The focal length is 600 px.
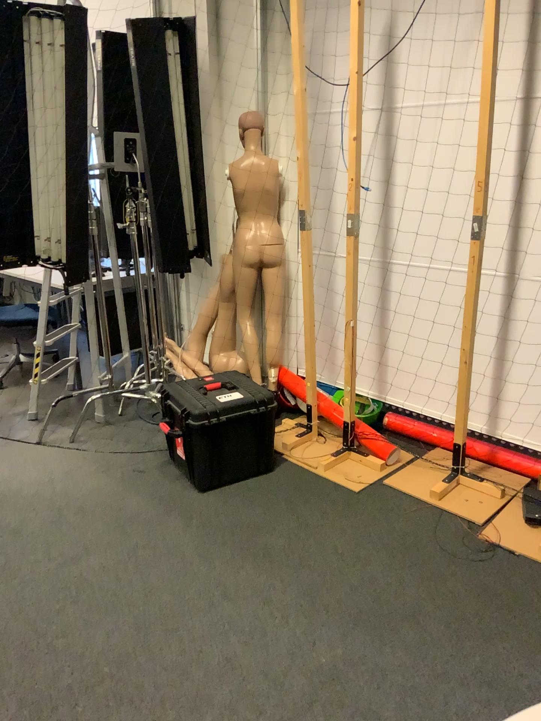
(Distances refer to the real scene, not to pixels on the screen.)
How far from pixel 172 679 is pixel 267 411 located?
1339mm

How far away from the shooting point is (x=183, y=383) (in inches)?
122

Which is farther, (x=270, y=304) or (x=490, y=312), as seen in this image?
(x=270, y=304)

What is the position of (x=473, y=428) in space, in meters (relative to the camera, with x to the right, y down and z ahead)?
(1.03, 0.38, 3.04)

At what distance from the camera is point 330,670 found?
1.84 m

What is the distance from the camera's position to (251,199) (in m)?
3.34

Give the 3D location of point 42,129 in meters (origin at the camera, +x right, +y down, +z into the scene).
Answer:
(-1.16, -1.14, 3.06)

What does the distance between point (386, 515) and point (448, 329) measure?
39.3 inches

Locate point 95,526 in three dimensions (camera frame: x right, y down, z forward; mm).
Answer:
(-748, 751, 2584)

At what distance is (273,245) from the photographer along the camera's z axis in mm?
3393

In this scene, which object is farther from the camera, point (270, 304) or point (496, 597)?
point (270, 304)

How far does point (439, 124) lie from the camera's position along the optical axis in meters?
2.80

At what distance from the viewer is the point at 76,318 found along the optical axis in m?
3.80

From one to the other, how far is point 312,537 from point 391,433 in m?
0.95

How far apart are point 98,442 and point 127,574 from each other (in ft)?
3.96

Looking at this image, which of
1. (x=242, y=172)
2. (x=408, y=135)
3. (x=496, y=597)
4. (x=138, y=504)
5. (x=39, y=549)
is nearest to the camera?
(x=496, y=597)

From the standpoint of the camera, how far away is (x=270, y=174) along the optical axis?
3.27m

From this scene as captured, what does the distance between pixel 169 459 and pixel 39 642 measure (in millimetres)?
1250

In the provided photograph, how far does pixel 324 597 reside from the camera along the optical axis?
7.05ft

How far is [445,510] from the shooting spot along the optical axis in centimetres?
264

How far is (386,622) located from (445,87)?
2.27 meters

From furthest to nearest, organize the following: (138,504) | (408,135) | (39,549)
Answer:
(408,135), (138,504), (39,549)

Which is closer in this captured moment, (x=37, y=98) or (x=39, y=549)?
(x=39, y=549)
